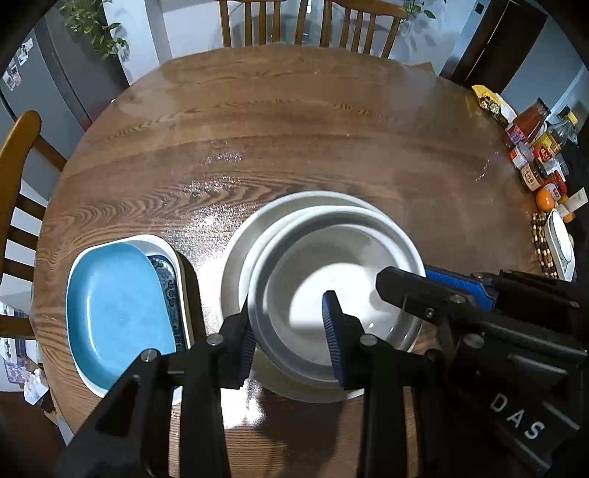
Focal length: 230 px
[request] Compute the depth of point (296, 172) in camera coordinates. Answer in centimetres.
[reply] The camera is 23.3 centimetres from point (296, 172).
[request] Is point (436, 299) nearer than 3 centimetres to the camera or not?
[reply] No.
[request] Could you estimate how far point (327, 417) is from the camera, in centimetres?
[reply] Approximately 14.9 centimetres.
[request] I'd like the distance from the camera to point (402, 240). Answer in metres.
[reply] Estimated at 0.102 metres.
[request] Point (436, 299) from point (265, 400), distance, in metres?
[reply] Around 0.156 metres, point to point.
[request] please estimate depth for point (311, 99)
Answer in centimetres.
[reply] 28.6 centimetres from the camera.
